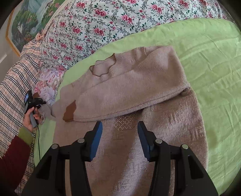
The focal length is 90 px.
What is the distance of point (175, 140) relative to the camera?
11.1 cm

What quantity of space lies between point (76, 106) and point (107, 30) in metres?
0.35

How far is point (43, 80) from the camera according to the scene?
1.607ft

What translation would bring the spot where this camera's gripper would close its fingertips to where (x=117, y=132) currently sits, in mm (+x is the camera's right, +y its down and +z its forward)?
(-6, 30, 59)

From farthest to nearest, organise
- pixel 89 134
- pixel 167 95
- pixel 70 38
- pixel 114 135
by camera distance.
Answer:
pixel 70 38 > pixel 114 135 > pixel 167 95 > pixel 89 134

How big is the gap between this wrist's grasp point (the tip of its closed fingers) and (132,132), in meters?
0.05

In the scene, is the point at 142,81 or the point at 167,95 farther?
the point at 142,81

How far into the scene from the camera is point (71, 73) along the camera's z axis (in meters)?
0.49

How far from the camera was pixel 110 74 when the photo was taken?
0.30 meters

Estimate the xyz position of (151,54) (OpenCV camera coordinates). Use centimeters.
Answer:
(8.4, -12.2, 21.9)

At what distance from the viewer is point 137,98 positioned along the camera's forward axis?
7.57 inches

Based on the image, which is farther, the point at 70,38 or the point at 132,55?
the point at 70,38

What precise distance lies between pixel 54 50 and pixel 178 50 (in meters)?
0.64

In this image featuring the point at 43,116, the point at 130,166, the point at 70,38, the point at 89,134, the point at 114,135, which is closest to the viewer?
the point at 89,134

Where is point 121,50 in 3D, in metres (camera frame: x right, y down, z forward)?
(0.008, -0.192, 0.326)

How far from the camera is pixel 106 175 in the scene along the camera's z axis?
139mm

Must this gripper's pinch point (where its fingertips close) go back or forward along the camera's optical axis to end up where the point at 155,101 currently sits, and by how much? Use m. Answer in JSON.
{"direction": "forward", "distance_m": 0.031}

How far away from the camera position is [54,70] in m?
0.55

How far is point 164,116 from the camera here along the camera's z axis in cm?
13.7

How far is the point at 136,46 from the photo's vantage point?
0.29m

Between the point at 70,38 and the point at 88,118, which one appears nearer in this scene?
the point at 88,118

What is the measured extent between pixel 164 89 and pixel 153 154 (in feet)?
0.44

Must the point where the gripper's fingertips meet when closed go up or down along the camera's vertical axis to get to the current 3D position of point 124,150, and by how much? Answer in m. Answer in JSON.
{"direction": "down", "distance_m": 0.057}

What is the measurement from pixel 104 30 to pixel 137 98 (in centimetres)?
35.7

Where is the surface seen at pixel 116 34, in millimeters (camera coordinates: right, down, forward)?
(-17, -297, 343)

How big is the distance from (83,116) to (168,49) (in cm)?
31.0

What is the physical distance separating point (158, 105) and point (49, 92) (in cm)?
65.2
